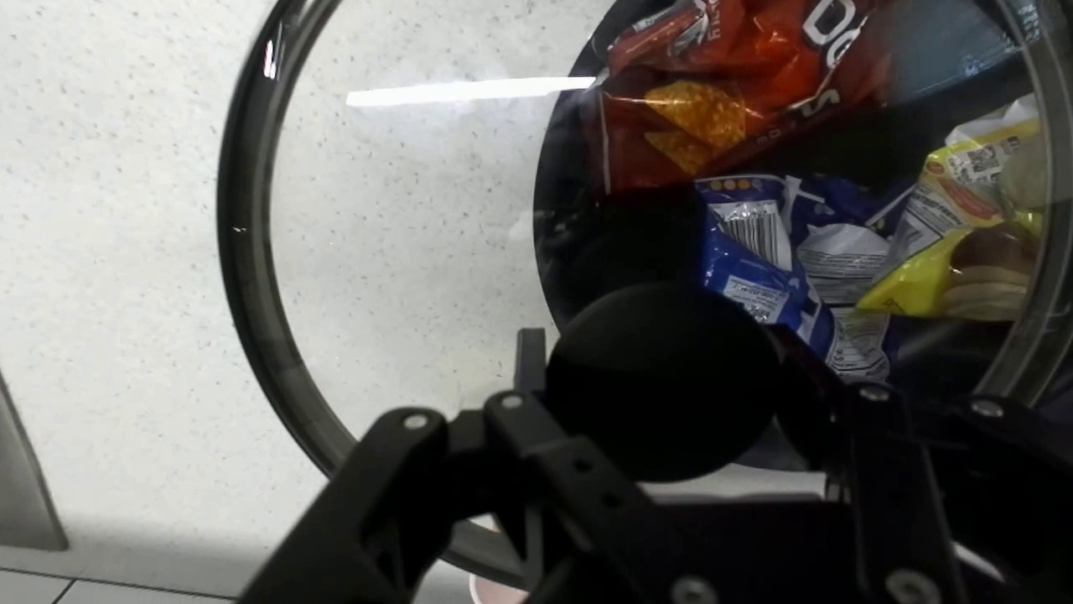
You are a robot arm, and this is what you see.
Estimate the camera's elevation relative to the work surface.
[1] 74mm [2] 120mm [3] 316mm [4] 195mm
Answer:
[3] 316mm
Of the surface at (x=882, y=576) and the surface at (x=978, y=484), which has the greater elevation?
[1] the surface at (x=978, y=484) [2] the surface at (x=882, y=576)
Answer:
[2] the surface at (x=882, y=576)
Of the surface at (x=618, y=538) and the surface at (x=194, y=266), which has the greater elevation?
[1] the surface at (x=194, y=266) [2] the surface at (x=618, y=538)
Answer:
[2] the surface at (x=618, y=538)
